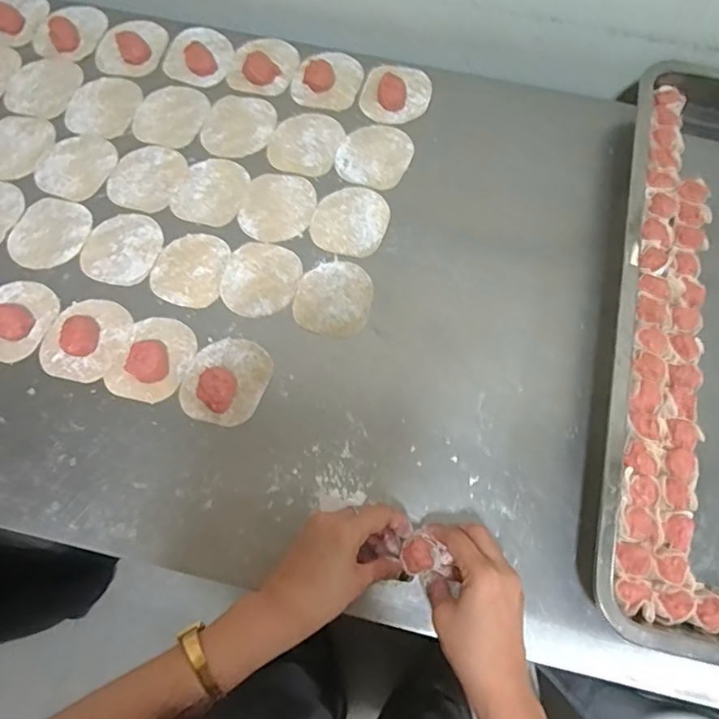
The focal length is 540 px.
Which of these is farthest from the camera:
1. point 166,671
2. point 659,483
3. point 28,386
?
point 28,386

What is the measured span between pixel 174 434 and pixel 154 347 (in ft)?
0.29

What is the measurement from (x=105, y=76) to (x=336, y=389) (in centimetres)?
47.4

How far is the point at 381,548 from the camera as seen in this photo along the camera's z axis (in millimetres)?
457

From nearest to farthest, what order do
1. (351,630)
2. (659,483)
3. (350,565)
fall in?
1. (350,565)
2. (659,483)
3. (351,630)

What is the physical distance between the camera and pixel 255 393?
51.3 cm

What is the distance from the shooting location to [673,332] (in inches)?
20.00

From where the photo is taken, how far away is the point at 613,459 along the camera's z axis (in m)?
0.45

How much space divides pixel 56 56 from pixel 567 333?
0.67 metres

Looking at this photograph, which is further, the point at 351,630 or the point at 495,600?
the point at 351,630

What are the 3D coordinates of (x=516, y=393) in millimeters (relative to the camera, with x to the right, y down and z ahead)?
(152, 33, 518)

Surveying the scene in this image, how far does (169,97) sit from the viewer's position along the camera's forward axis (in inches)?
24.73

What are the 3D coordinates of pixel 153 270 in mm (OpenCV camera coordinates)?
(-214, -93, 557)

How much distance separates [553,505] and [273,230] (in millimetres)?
392

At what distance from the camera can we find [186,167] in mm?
596

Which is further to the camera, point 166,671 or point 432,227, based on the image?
point 432,227

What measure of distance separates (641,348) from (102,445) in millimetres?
513

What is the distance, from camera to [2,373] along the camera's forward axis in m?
0.53

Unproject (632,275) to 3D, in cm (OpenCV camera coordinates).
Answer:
(25.8, -7.9, 50.6)

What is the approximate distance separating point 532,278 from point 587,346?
0.285 feet

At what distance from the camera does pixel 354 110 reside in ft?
2.04

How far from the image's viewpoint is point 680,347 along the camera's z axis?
50.5cm

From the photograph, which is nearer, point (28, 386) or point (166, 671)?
point (166, 671)
